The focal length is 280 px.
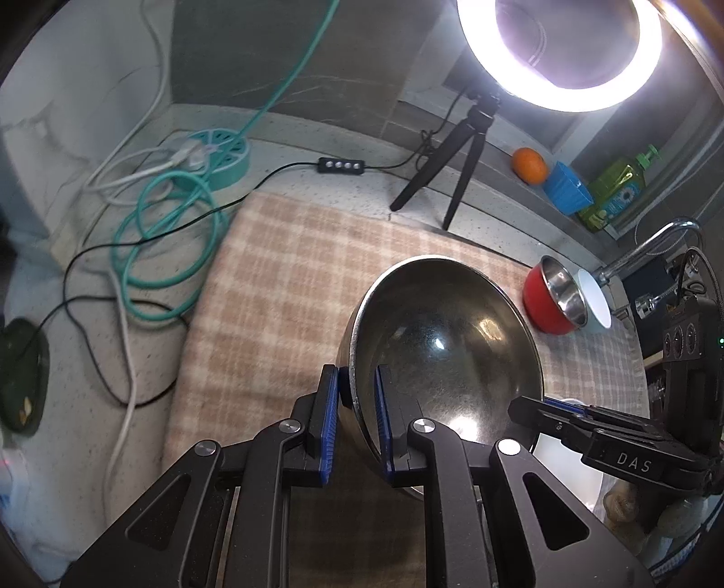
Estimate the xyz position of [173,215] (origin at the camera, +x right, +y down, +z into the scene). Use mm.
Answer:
(-197, -92, 241)

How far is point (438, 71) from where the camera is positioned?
1.132 feet

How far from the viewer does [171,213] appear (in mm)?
239

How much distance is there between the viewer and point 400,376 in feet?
0.540

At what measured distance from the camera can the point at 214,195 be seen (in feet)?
0.962

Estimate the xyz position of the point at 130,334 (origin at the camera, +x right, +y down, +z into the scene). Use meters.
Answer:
(-0.211, 0.032, 0.195)

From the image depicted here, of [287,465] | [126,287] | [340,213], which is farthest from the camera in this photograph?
[340,213]

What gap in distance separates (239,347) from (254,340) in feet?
0.044

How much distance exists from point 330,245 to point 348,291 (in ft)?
0.176

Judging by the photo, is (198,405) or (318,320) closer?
(198,405)

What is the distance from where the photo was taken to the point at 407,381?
0.165 metres

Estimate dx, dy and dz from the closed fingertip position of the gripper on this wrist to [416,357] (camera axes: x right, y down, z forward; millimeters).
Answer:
(38, 1, 43)

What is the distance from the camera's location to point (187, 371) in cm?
17.3

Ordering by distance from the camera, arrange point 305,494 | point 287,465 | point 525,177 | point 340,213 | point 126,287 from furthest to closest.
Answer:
point 525,177
point 340,213
point 126,287
point 305,494
point 287,465

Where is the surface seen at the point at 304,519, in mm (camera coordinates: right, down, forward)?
(-39, 163, 157)

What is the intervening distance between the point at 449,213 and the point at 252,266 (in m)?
0.276

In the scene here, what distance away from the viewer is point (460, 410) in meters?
0.165

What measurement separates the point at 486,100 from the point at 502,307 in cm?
24.0

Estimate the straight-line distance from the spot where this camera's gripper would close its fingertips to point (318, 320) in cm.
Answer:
10.7

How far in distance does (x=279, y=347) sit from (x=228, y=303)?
55 mm

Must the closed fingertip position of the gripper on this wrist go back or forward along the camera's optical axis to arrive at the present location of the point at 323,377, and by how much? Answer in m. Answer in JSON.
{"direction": "back", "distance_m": 0.021}

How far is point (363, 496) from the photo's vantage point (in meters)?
0.178

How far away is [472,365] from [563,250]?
533mm

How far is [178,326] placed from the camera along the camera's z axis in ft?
0.713

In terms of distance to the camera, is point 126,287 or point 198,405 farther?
point 126,287

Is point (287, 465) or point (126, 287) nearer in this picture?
point (287, 465)

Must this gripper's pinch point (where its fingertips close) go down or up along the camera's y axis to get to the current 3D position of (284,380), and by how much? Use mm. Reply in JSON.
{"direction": "down", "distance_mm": 26}
